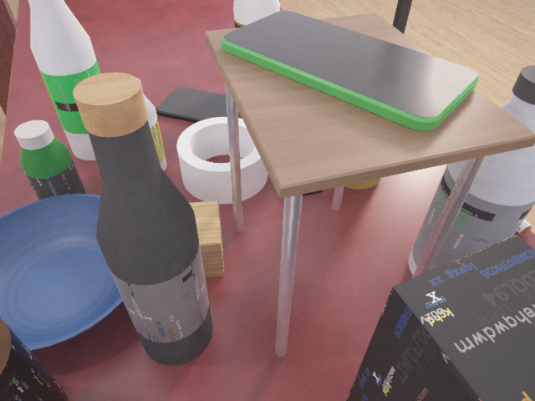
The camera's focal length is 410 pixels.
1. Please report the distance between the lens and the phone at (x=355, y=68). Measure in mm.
Depth: 243 mm.
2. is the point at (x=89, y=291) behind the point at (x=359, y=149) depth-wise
Yes.
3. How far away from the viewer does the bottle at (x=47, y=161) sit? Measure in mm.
388 mm from the camera.
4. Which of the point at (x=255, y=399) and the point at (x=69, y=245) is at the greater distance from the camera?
The point at (x=69, y=245) is deeper.
